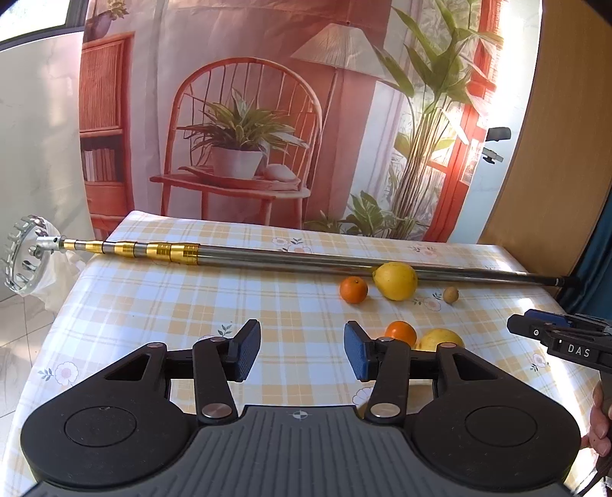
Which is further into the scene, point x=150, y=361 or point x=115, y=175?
point x=115, y=175

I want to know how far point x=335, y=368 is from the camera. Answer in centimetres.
29.0 cm

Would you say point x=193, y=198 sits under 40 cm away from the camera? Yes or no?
no

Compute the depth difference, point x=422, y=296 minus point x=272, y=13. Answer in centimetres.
-8.2 cm

